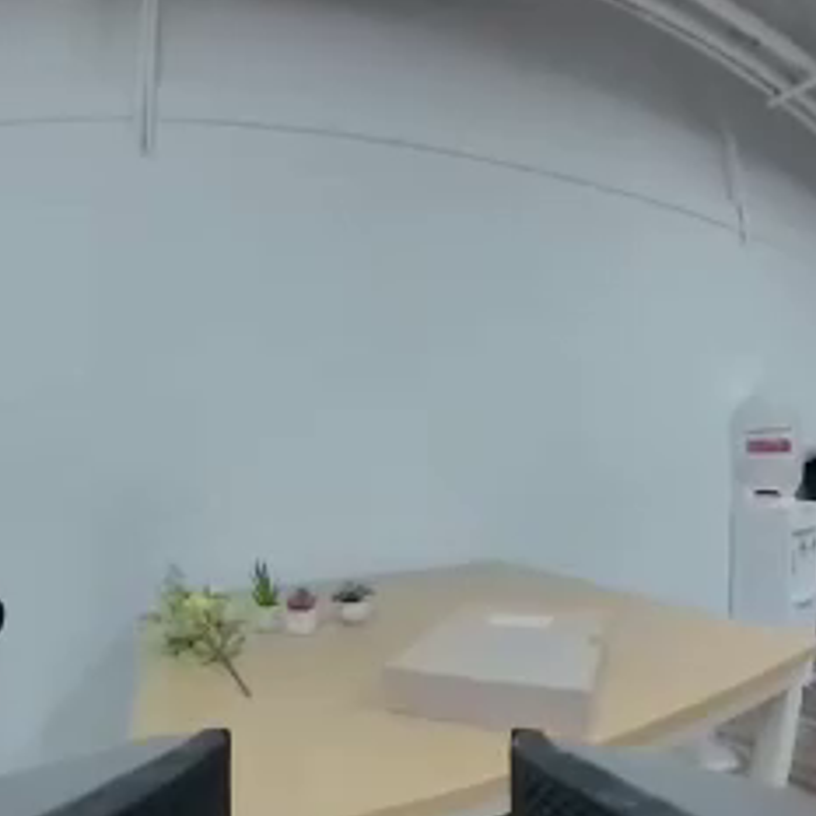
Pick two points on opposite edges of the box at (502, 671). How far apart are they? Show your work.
Actual span ≈ 23.6 cm
Edges: (387, 665), (597, 677)
Span in the image = √((597 − 387)² + (677 − 665)²) = 210 px
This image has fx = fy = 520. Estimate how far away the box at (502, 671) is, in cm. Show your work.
Depth = focal length × actual span / span in the image = 520 × 23.6 / 210 = 58.4 cm
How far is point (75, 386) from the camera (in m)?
1.249
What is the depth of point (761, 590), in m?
1.872
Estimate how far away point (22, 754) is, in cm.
117.5
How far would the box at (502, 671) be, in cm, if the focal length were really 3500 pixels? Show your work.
Depth = focal length × actual span / span in the image = 3500 × 23.6 / 210 = 393.3 cm
